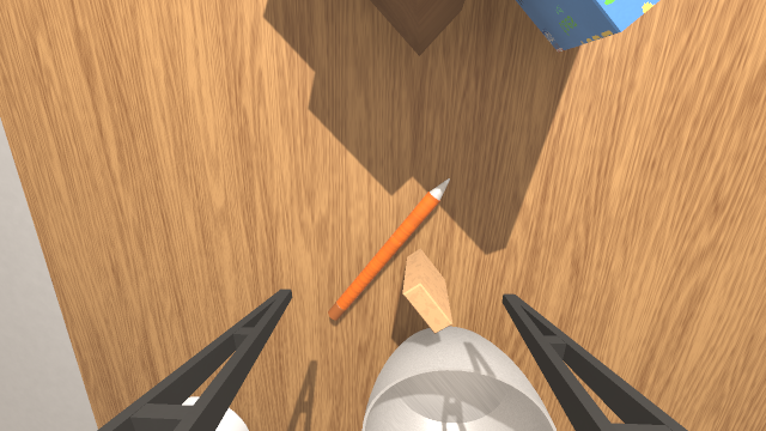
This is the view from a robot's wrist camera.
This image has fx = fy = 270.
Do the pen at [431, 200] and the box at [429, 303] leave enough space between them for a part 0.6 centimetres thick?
yes

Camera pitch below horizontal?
approx. 73°

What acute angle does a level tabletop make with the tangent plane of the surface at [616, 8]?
approx. 17°

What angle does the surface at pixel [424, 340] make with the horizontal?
approx. 74°

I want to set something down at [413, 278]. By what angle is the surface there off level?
approx. 90°

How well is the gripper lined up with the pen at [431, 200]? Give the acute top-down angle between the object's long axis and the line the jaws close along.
approx. 52°

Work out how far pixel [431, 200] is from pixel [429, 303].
approx. 6.3 centimetres

